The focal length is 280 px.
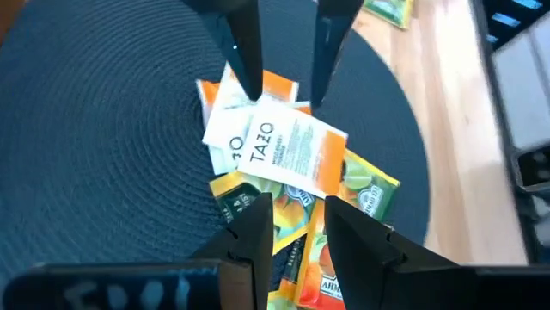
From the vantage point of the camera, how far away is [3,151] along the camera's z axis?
0.18m

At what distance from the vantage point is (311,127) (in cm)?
23.3

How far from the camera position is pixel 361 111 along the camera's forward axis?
272mm

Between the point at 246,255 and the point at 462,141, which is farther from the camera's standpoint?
the point at 462,141

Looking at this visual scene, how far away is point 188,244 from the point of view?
0.19m

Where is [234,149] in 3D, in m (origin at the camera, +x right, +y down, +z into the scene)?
(-0.033, -0.006, 0.211)

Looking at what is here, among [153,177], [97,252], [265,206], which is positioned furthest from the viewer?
[153,177]

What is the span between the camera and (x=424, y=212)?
24.6 cm

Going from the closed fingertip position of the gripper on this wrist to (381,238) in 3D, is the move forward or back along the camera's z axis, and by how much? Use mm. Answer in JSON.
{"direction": "back", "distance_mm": 39}

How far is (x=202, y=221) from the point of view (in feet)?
0.64

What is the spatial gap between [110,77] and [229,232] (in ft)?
0.68

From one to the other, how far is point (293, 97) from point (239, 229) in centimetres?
19.0

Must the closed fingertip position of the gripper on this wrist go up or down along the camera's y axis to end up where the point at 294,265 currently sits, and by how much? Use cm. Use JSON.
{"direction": "down", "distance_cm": 5.6}

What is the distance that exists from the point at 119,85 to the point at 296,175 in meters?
0.15

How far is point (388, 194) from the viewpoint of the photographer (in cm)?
23.8

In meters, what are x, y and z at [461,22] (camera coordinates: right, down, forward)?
(0.258, -0.190, 0.387)

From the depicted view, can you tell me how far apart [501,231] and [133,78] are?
14.01 inches

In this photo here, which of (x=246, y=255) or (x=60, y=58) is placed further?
(x=60, y=58)

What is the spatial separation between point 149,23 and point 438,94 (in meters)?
0.31

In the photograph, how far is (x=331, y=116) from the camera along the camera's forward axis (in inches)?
10.20

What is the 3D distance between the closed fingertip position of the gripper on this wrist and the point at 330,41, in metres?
0.07

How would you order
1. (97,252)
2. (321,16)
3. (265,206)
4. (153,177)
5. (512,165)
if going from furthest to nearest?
(512,165)
(153,177)
(97,252)
(321,16)
(265,206)

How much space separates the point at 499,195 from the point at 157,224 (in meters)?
0.32

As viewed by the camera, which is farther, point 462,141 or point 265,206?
point 462,141

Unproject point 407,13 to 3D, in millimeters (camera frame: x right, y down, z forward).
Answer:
(170, -188, 359)

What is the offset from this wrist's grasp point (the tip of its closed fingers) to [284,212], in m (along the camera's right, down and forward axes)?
(-0.005, 0.021, 0.095)

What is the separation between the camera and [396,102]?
289 millimetres
